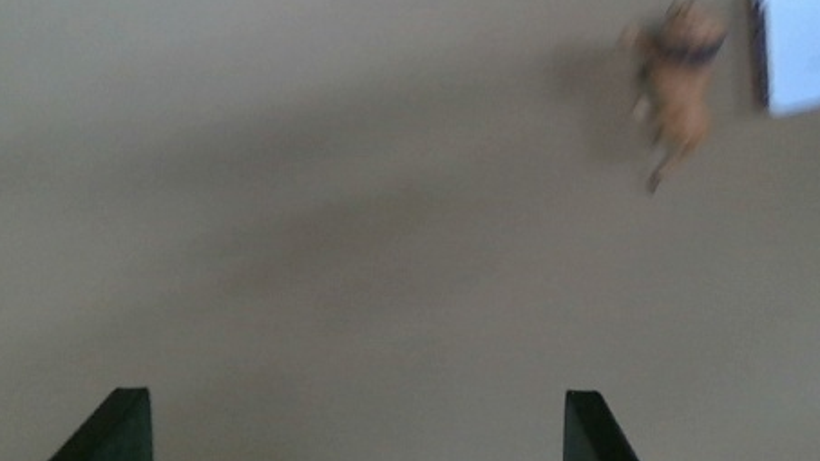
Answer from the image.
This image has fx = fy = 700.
Split the photo with one vertical cut so the phone and the lion statue land in different parts: is the phone in the left or right part?
a) right b) left
-> a)
If the phone should be pushed away from the lion statue, do the fingers go on its left or right side in the camera image?
a) left b) right
-> a)
